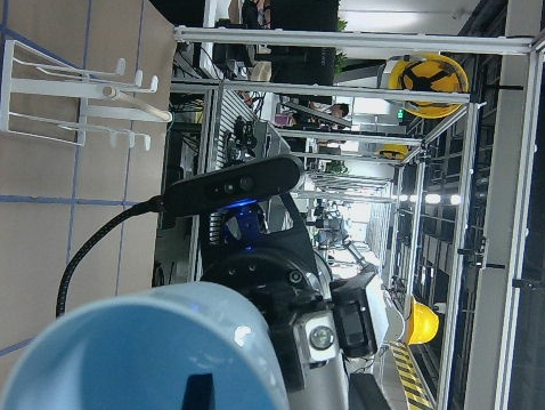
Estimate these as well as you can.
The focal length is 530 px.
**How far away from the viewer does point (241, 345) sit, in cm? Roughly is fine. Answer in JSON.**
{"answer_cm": 14}

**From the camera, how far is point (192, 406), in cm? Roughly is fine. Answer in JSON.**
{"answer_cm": 13}

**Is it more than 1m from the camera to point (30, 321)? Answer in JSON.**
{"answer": false}

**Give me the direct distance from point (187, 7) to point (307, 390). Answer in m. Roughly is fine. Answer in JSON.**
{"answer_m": 2.07}

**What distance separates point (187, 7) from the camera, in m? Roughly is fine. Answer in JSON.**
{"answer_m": 2.10}

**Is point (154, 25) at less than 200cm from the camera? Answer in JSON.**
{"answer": true}

